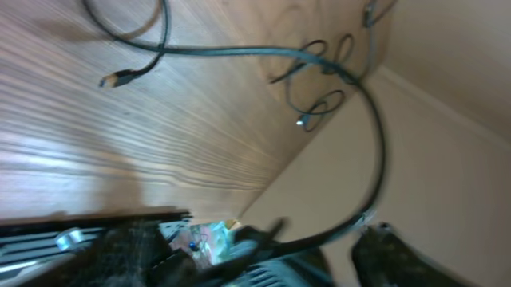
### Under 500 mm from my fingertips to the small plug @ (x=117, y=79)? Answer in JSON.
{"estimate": true}

